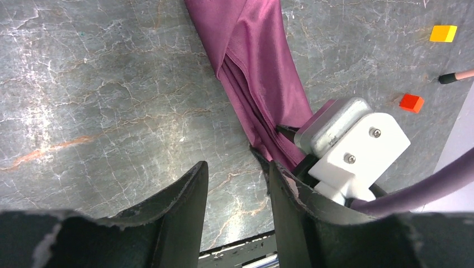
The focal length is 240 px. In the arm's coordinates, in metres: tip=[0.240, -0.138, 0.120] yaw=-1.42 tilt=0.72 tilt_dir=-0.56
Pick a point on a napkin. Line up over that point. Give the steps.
Napkin: at (251, 56)
Where the gripper would land: (181, 119)
Offset right in the picture ≈ 0.077 m
Offset up in the picture ≈ 0.058 m
Picture right, in the arm's axes = (cos(yaw), sin(yaw)) = (cos(-1.42), sin(-1.42)) = (0.150, -0.989)
Picture up, in the arm's axes = (-sin(yaw), cos(yaw)) = (0.989, 0.150)
Move = offset right × picture right + offset up × picture up = 0.077 × (0.150, -0.989) + 0.058 × (0.989, 0.150) = (0.069, -0.067) m
New position = tip + move = (0.240, -0.138) + (0.069, -0.067) = (0.309, -0.205) m
Distance to move = √(0.069² + (-0.067)²) = 0.096 m
Already lined up (within 0.02 m)? 0.096 ≥ 0.02, so no
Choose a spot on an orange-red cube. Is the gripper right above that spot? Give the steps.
Orange-red cube: at (411, 103)
Where the gripper would land: (181, 119)
Offset right in the picture ≈ 0.416 m
Offset up in the picture ≈ -0.030 m (measured in the arm's xy plane; from this camera angle, the point appears above the landing spot)
Picture right, in the arm's axes = (cos(yaw), sin(yaw)) = (cos(-1.42), sin(-1.42)) = (0.150, -0.989)
Picture up, in the arm's axes = (-sin(yaw), cos(yaw)) = (0.989, 0.150)
Move = offset right × picture right + offset up × picture up = 0.416 × (0.150, -0.989) + (-0.030) × (0.989, 0.150) = (0.033, -0.416) m
New position = tip + move = (0.240, -0.138) + (0.033, -0.416) = (0.273, -0.554) m
Distance to move = √(0.033² + (-0.416)²) = 0.417 m
Lined up (within 0.02 m)? 0.417 ≥ 0.02, so no
